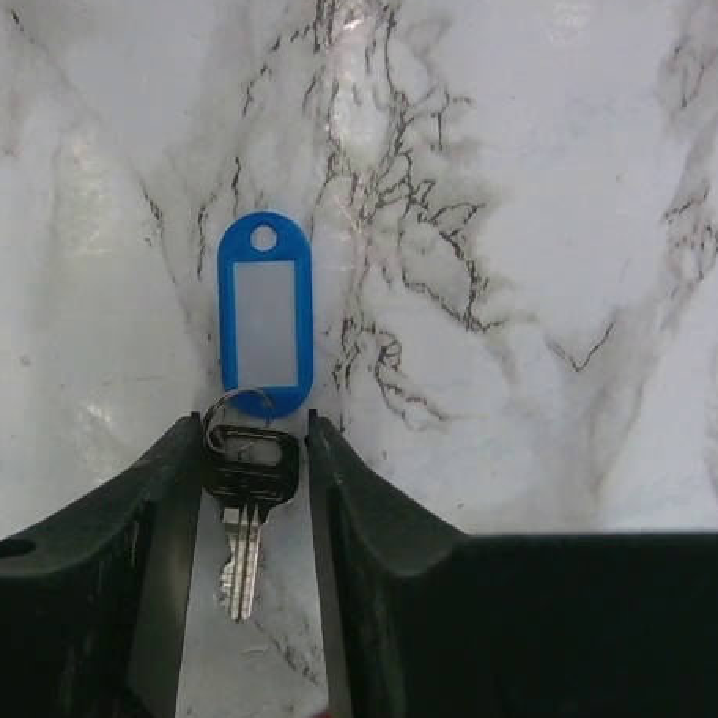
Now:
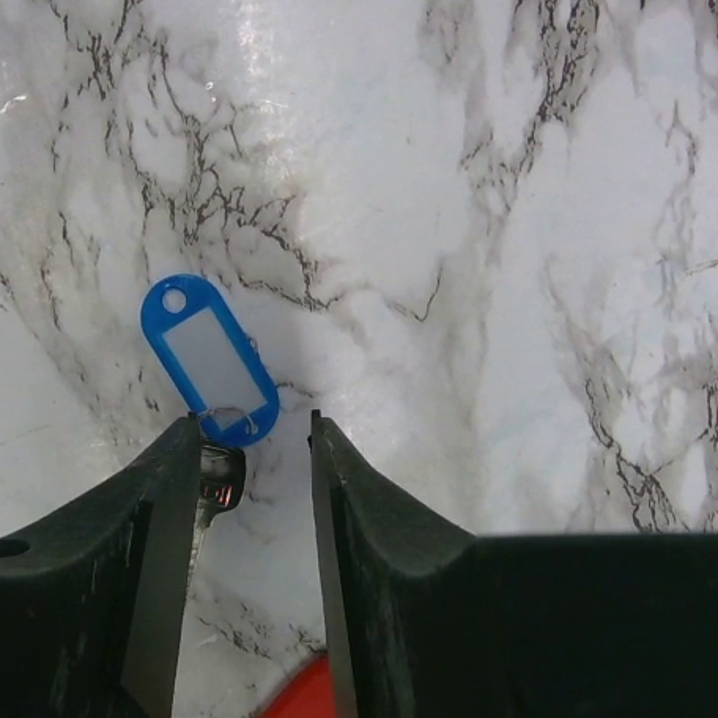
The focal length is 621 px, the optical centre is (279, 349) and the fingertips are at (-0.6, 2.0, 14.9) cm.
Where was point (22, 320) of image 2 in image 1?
[165, 260]
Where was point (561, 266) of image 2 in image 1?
out of view
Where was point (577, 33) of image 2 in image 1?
out of view
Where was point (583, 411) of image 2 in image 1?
out of view
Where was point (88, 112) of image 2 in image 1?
[296, 61]
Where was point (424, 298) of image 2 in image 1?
[587, 346]
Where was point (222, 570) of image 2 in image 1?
[293, 575]
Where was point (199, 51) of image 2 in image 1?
[429, 28]
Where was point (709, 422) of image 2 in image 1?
out of view
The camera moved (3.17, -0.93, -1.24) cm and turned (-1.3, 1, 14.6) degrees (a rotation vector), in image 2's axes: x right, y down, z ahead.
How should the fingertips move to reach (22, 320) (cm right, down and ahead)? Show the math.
In image 1: (165, 260)
Lens distortion: small
With the camera's turn undone = (165, 260) rotated by (1.3, -1, -14.6) degrees = (133, 279)
Disparity in x = 133 - 22 = 111 px
Pixels from centre = 133 - 279 = -146 px
Depth = (focal length × move right - pixels from centre × move ahead) / disparity = (621 × 3.17 - (-146) × (-1.24)) / 111 = (1968.57 - 181.04) / 111 = 1787.53 / 111 = 16.1 cm
Right of the camera = (x - centre x) × depth / focal length = (22 - 279) × 16.1 / 621 = -6.7 cm
Down from the camera = (y - centre y) × depth / focal length = (320 - 349) × 16.1 / 621 = -0.8 cm
From the fingertips = (right, down, depth) - fingertips = (-6.7, -0.8, 16.1) - (-0.6, 2.0, 14.9) = (-6.1, -2.8, 1.2) cm
If I closed now, would that point be between the fingertips? no
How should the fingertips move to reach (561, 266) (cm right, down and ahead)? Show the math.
In image 1: out of view, so can't triangulate
Depth ≈ 16.6 cm
Right of the camera = (x - centre x) × depth / focal length = (561 - 279) × 16.6 / 621 = 7.5 cm
Down from the camera = (y - centre y) × depth / focal length = (266 - 349) × 16.6 / 621 = -2.2 cm
From the fingertips = (right, down, depth) - fingertips = (7.5, -2.2, 16.6) - (-0.6, 2.0, 14.9) = (8.1, -4.2, 1.7) cm
If I closed now, would that point be between the fingertips? no
